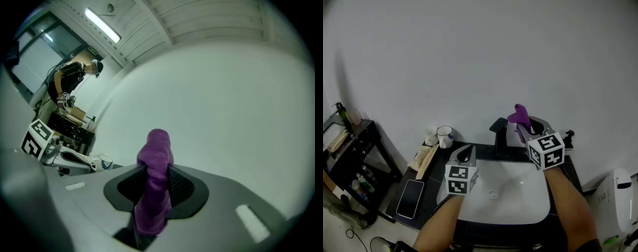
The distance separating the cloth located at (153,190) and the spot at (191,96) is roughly 12.0 inches.
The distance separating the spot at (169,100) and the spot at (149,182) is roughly 12.2 inches.
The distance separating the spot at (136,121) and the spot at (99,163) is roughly 11.0 inches.
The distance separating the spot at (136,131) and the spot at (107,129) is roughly 15.9 inches.
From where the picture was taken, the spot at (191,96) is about 10.6 inches away.
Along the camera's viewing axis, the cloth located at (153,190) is 3.1 inches out.
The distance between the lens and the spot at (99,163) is 10.9 inches.
